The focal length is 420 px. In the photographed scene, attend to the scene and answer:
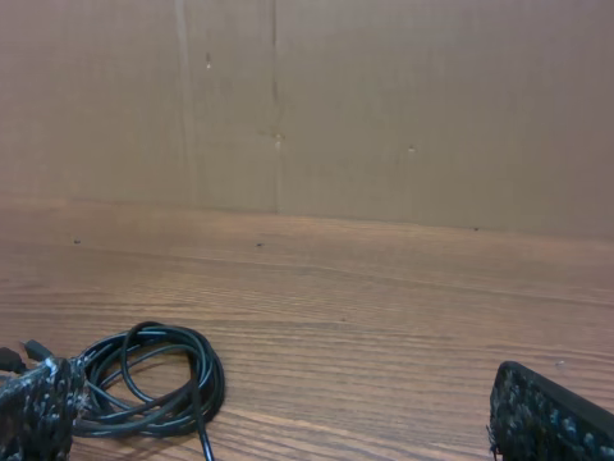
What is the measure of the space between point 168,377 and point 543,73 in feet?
1.791

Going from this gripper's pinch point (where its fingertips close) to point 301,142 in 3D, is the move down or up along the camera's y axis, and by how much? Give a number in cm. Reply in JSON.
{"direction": "up", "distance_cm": 16.3}

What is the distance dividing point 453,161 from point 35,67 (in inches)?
25.90

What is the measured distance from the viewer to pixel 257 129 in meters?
0.612

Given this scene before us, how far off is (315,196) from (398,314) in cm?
26.5

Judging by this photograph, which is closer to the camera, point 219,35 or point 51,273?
point 51,273

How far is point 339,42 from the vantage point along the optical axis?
548 mm

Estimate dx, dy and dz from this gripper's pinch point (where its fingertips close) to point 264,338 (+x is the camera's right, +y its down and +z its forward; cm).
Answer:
(-3.7, 6.7, 29.2)

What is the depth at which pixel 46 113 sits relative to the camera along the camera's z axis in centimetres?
66.4

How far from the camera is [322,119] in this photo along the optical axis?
1.936ft

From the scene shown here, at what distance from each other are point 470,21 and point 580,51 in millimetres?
134

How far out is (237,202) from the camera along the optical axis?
0.664 metres

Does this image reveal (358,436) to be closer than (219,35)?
Yes

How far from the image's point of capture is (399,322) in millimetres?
413

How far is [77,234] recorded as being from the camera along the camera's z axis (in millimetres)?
585

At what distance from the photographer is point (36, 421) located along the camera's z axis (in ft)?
0.242

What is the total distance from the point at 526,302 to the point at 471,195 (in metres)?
0.196

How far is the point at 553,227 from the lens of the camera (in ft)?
1.936

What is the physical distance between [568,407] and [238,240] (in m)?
0.521

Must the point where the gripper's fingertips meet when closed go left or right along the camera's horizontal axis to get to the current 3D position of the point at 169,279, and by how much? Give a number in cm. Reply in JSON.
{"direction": "left", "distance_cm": 15.7}

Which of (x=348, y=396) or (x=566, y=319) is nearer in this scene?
(x=348, y=396)

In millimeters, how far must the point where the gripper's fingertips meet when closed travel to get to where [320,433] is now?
230

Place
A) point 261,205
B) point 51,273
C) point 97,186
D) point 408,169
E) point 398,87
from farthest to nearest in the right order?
point 97,186
point 261,205
point 408,169
point 398,87
point 51,273

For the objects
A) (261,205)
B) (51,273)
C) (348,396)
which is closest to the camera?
(348,396)

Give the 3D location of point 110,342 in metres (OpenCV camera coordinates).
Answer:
(-0.168, 0.096, 0.347)

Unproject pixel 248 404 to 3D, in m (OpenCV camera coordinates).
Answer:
(-0.045, 0.134, 0.319)

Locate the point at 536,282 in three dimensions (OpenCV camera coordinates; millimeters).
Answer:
(261, 59, 480)
